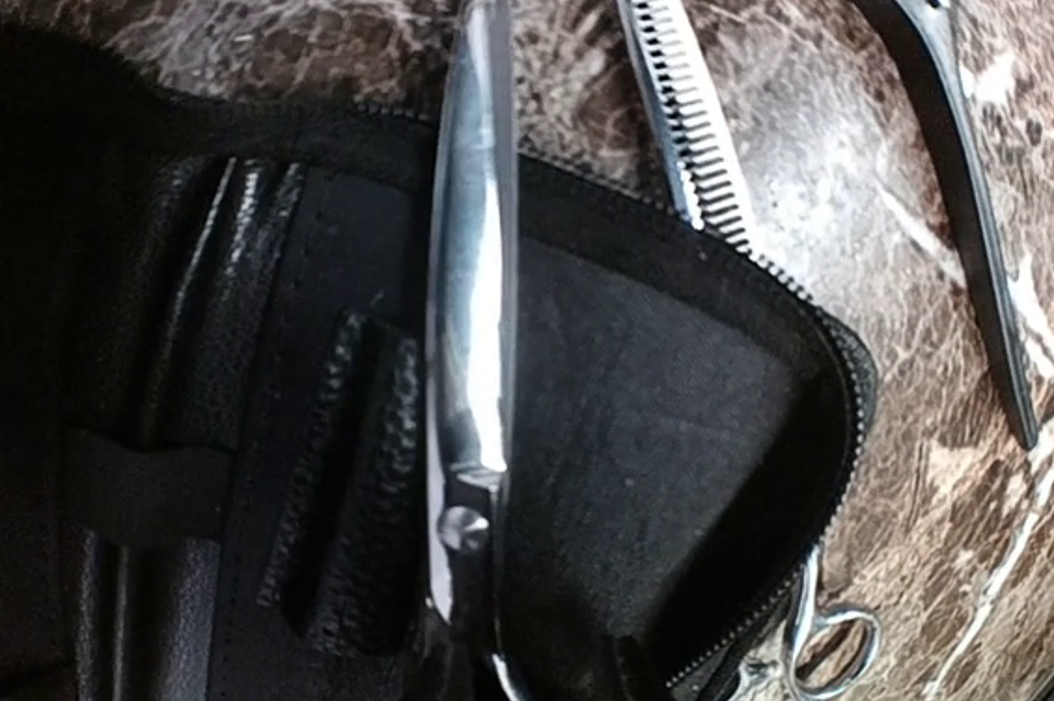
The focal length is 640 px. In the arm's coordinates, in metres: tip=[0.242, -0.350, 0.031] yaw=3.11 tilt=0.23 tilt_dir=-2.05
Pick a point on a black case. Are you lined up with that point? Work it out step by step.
Black case: pixel (168, 263)
Spot straight below the gripper: (534, 659)
Offset right in the image ~ -0.049 m
Offset up in the image ~ 0.065 m
Image right, in the arm's axes = (cos(yaw), sin(yaw)) = (cos(3.11), sin(3.11)) = (-1.000, 0.032)
Image up, in the arm's axes = (-sin(yaw), cos(yaw)) = (-0.032, -1.000)
Move = offset right * image right + offset up * image up = -0.049 * (-1.000, 0.032) + 0.065 * (-0.032, -1.000) = (0.047, -0.067) m
Goal = tip + move = (0.242, -0.350) + (0.047, -0.067) = (0.289, -0.417) m
Distance to move = sqrt(0.047**2 + (-0.067)**2) = 0.082 m
Lined up (within 0.02 m)? 0.082 >= 0.02, so no
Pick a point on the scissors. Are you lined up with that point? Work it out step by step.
Scissors: pixel (474, 202)
Spot straight below the gripper: (534, 659)
Offset right in the image ~ -0.005 m
Offset up in the image ~ 0.071 m
Image right, in the arm's axes = (cos(yaw), sin(yaw)) = (cos(3.11), sin(3.11)) = (-1.000, 0.032)
Image up, in the arm's axes = (-sin(yaw), cos(yaw)) = (-0.032, -1.000)
Move = offset right * image right + offset up * image up = -0.005 * (-1.000, 0.032) + 0.071 * (-0.032, -1.000) = (0.003, -0.071) m
Goal = tip + move = (0.242, -0.350) + (0.003, -0.071) = (0.245, -0.421) m
Distance to move = sqrt(0.003**2 + (-0.071)**2) = 0.071 m
Lined up (within 0.02 m)? 0.071 >= 0.02, so no
